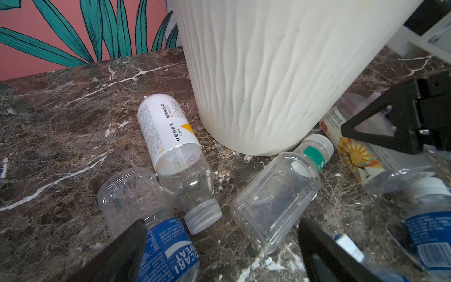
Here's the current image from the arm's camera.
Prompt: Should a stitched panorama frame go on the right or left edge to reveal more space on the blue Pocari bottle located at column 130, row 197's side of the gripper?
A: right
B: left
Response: B

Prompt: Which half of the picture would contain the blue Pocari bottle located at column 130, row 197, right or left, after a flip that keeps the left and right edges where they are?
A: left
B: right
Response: A

